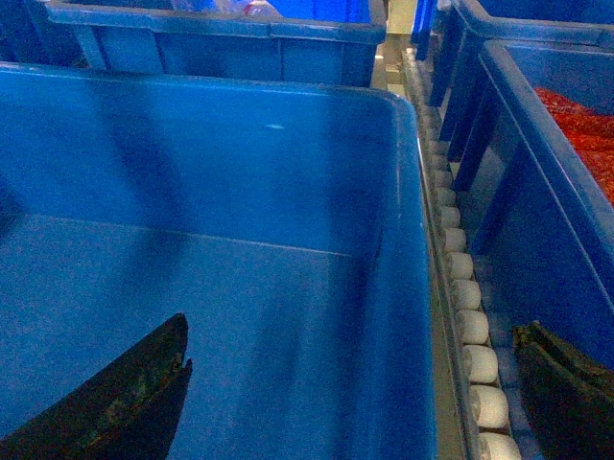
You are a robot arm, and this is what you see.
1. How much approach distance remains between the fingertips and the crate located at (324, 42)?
14.0 inches from the fingertips.
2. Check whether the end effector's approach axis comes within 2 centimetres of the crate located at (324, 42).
No.
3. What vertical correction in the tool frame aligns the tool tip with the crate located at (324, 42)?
It's 1.8 inches up in the gripper's frame.
